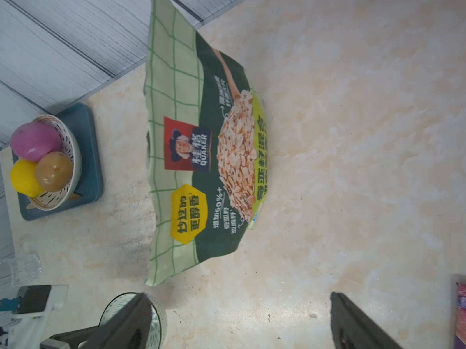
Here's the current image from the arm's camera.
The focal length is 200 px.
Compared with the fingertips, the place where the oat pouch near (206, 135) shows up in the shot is higher.
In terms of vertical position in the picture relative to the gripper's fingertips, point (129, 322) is further down.
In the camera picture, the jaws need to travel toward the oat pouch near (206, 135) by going up.
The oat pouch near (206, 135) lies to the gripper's left.
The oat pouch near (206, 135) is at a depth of 18.8 cm.
